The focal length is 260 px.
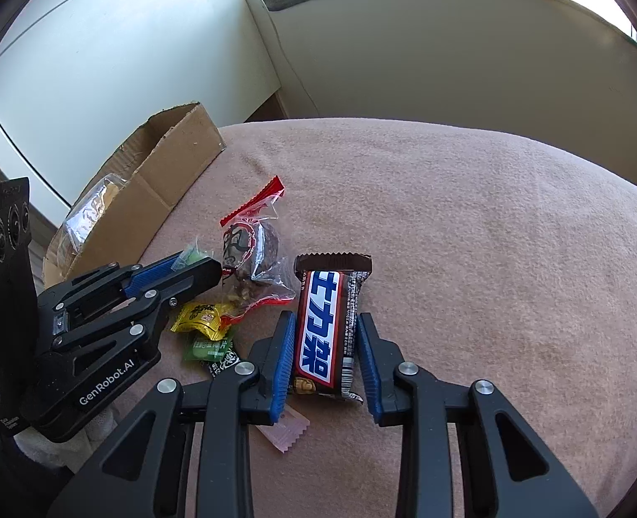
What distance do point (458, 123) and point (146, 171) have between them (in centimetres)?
64.7

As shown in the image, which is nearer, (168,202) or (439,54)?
(168,202)

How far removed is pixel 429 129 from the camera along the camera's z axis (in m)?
0.190

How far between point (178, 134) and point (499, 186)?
0.903ft

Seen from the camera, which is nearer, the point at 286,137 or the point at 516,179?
the point at 516,179

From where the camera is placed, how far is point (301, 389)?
100 millimetres

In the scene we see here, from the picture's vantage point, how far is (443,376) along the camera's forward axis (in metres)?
0.104

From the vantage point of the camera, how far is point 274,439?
0.103m

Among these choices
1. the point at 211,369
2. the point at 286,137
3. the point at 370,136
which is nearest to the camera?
the point at 211,369

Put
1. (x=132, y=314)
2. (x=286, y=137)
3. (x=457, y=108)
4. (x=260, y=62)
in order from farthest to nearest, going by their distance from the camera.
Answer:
1. (x=260, y=62)
2. (x=457, y=108)
3. (x=286, y=137)
4. (x=132, y=314)

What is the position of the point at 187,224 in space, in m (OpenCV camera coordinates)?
(-0.118, -0.031, 0.210)

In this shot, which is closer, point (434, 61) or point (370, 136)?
point (370, 136)

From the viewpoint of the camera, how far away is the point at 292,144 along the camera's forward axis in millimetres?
225

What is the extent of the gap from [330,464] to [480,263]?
13.2cm

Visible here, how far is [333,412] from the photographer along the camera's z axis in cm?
10.9

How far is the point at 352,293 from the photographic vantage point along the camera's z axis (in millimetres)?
118

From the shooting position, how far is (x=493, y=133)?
6.63 inches

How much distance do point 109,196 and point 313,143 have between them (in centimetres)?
22.6

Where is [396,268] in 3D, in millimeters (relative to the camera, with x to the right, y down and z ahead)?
(43, 6, 139)

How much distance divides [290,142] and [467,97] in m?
0.500

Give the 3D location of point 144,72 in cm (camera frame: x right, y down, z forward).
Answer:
(-32.0, -33.6, 29.5)

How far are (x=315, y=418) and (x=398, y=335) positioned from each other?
59mm

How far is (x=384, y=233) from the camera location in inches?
5.98
